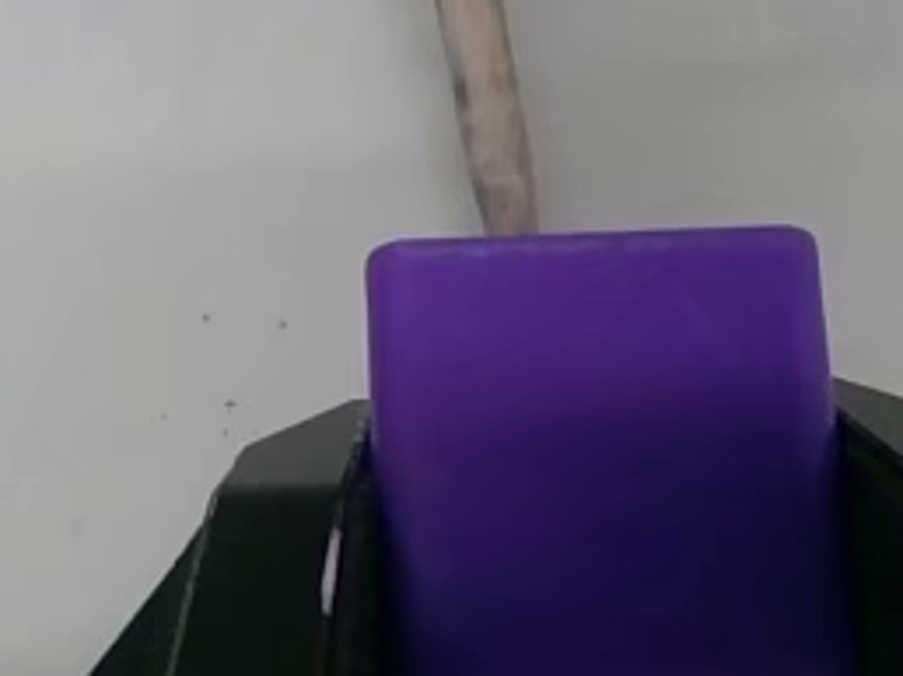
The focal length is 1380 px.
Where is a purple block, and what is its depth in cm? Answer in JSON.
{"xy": [600, 404], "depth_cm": 8.0}
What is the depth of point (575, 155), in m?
0.115
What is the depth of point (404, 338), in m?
0.082
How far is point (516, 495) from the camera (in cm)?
7.9
